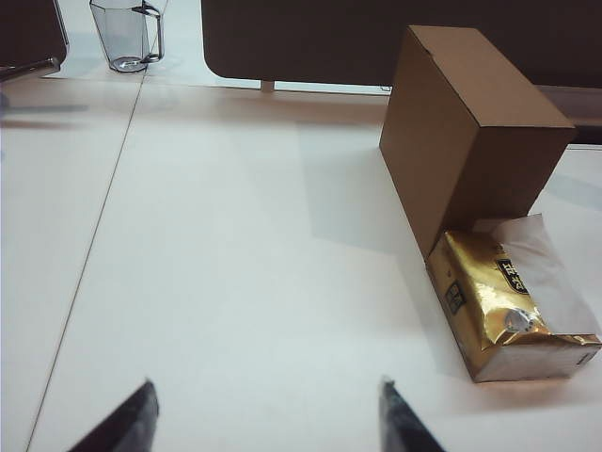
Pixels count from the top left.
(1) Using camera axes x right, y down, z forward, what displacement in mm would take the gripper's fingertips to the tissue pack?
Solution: (170, 56, 254)
